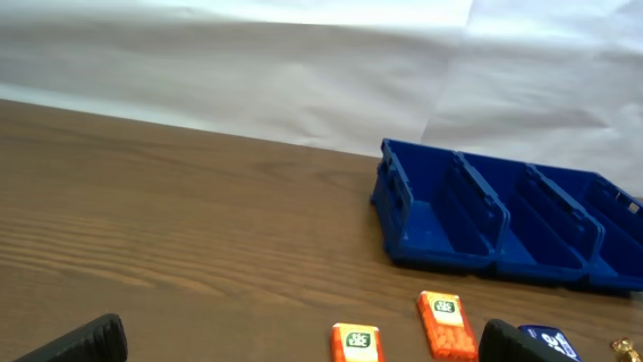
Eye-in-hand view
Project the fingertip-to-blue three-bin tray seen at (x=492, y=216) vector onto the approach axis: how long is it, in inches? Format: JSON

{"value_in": 10.5}

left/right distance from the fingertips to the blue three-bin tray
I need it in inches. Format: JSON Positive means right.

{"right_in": 7.2}

